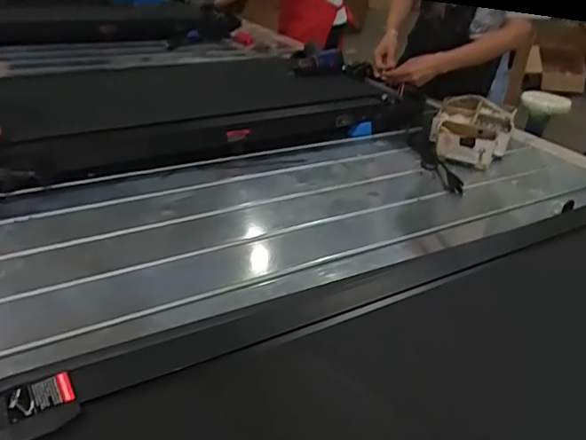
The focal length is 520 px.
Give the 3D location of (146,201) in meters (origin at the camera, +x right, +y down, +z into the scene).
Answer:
(-0.267, -0.033, 0.954)

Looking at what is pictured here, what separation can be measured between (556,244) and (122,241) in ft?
2.124

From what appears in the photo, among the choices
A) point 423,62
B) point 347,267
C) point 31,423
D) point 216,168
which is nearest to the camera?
point 31,423

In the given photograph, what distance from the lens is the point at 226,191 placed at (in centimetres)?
100.3

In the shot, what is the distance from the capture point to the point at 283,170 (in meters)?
1.109

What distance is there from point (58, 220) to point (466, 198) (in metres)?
0.762

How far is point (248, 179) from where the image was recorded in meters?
1.064

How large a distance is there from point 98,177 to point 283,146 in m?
0.421

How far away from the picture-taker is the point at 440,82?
1.453 metres

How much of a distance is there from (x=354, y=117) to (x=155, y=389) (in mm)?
979

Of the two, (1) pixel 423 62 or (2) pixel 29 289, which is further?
(1) pixel 423 62

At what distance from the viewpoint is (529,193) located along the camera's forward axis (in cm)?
107.2

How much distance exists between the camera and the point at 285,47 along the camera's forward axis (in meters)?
2.460

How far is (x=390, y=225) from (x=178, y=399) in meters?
0.622

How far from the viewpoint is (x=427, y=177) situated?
44.04 inches

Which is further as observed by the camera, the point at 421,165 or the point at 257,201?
the point at 421,165

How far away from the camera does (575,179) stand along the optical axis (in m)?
1.191

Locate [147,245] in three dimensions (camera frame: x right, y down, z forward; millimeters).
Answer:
(-237, 41, 851)

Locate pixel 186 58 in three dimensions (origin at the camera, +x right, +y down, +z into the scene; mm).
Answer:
(-427, -653, 2105)

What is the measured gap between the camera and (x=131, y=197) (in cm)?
93.6

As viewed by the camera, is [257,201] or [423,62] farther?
[423,62]

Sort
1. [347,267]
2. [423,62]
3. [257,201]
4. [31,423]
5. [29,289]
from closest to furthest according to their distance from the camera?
[31,423]
[29,289]
[347,267]
[257,201]
[423,62]

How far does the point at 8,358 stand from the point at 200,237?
390 millimetres
